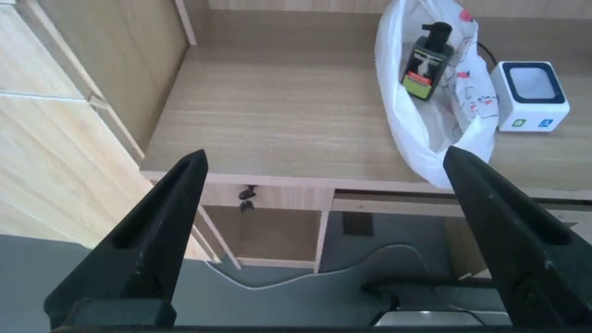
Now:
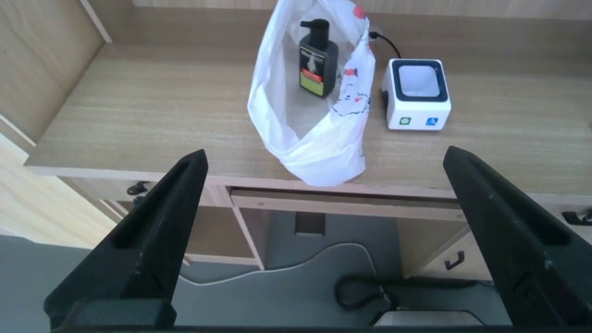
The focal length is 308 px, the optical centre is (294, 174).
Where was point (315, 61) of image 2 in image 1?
[430, 64]
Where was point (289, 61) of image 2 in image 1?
hidden
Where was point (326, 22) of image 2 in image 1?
[448, 25]
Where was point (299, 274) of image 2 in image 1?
[352, 276]
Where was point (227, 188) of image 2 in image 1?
[334, 191]
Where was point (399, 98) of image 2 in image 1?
[516, 100]
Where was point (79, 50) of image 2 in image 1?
[171, 53]
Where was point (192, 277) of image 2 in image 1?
[246, 281]
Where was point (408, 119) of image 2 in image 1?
[522, 121]
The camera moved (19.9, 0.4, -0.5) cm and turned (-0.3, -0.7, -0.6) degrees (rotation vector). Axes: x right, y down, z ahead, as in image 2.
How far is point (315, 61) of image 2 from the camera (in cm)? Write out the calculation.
Match in image 1: (430, 64)
Lens distortion: small
With the camera's turn undone = (430, 64) rotated by (0.3, 0.7, 0.6) degrees = (436, 63)
Parallax in x = 436 - 315 = 121 px
Pixels from centre = 436 - 294 = 142 px
Depth = (focal length * move right - pixels from centre * move ahead) / parallax = (308 * 19.9 - 142 * (-0.5)) / 121 = (6129.2 - (-71)) / 121 = 6200.2 / 121 = 51.2 cm
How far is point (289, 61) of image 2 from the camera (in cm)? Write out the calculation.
Match in image 1: hidden, so can't triangulate
Depth by eye: about 59.3 cm
